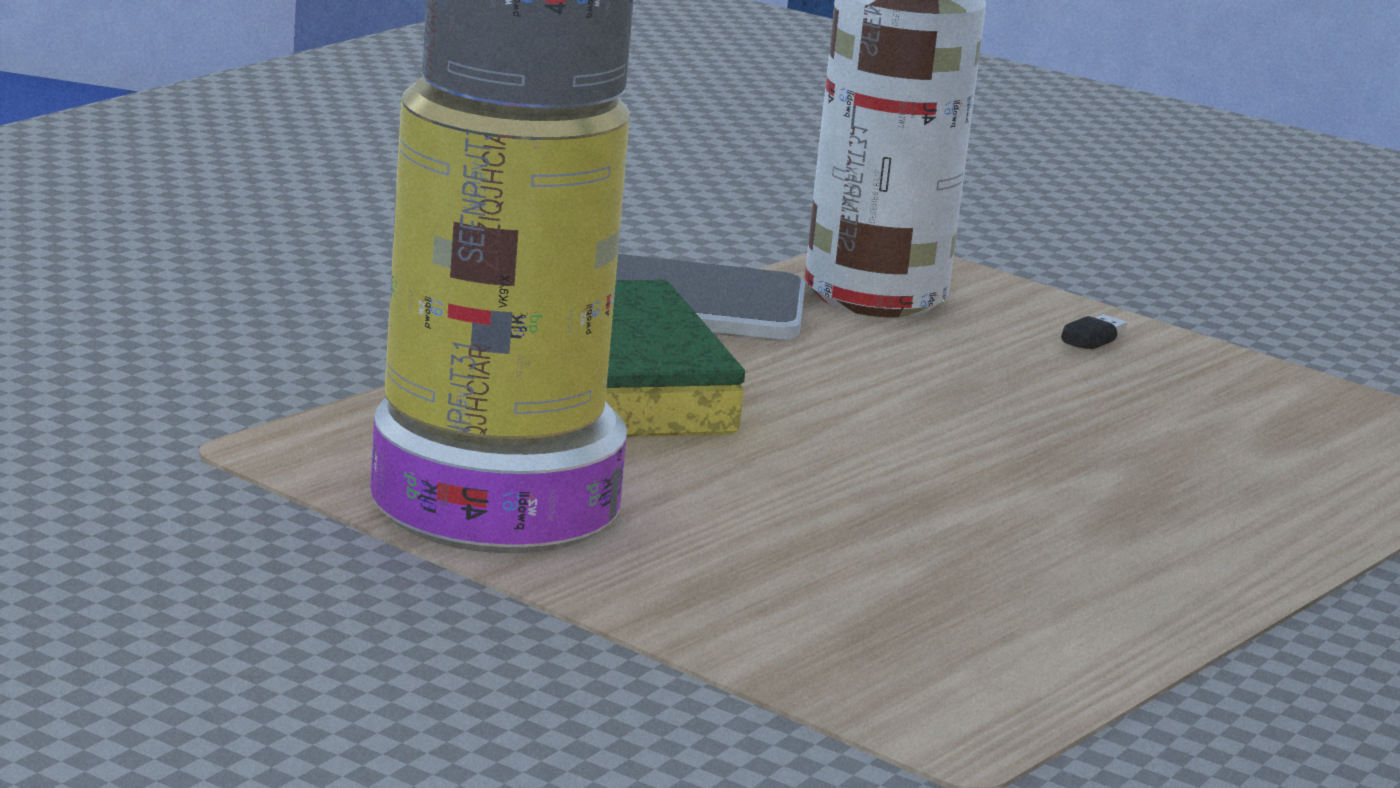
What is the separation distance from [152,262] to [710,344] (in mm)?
258

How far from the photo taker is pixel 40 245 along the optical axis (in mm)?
1219

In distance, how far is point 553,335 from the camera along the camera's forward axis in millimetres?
948

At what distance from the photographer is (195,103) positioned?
1.44 m

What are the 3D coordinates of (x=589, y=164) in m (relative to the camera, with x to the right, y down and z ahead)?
(-0.035, -0.073, 0.933)

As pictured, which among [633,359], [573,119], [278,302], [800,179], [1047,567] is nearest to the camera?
[573,119]

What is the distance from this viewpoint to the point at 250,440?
1.04 metres

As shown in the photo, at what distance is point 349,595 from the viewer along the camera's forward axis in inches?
36.58

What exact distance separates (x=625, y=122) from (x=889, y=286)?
11.47 inches

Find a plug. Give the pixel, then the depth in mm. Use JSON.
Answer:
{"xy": [1093, 331], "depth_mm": 1208}

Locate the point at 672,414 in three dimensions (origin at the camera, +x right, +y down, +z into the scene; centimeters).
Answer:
(-1.0, 0.7, 107.3)

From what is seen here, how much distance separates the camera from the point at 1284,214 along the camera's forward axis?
143.3 cm

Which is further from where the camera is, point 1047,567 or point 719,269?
point 719,269

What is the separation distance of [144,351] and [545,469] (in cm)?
23.0

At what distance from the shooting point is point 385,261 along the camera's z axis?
4.069 feet

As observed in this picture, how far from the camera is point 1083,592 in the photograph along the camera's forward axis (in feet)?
3.21

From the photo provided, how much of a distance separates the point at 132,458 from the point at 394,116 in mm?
464

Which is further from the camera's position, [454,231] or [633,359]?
[633,359]
